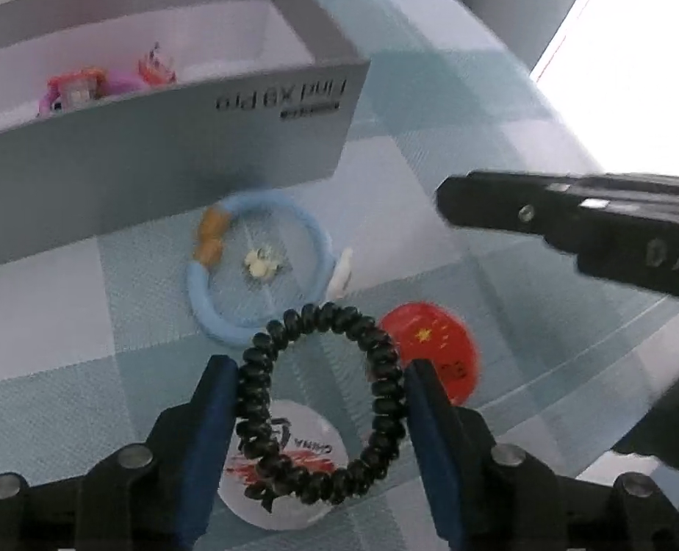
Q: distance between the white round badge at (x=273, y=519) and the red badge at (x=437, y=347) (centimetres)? 8.1 centimetres
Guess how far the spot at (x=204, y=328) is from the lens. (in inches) 5.8 inches
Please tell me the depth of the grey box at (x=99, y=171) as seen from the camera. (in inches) 5.1 inches
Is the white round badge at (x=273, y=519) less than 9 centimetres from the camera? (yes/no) no
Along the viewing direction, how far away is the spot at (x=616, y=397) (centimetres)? 17.3 centimetres
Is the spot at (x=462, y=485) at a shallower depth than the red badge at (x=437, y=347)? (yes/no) yes
